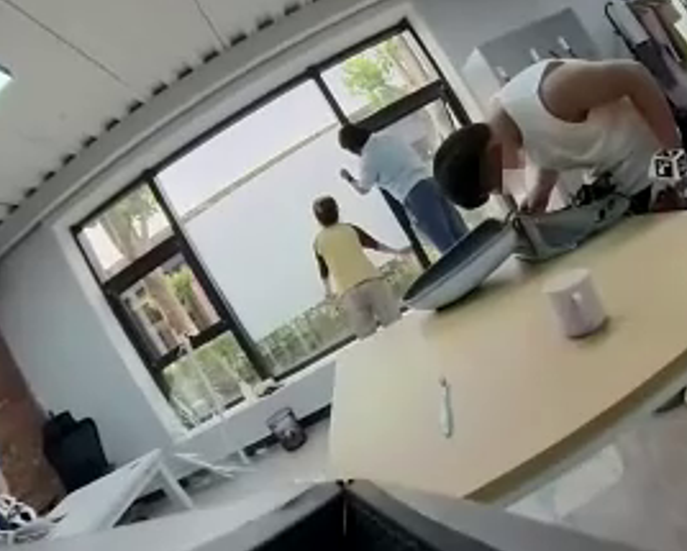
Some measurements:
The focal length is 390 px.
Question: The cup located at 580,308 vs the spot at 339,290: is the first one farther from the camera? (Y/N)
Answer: N

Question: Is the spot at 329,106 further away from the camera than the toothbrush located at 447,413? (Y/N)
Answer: Y

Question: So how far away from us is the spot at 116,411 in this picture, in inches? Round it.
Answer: I'd say 115 inches.

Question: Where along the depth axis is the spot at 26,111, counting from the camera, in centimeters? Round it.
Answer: Close to 195 centimeters.

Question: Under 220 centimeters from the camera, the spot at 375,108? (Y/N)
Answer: N

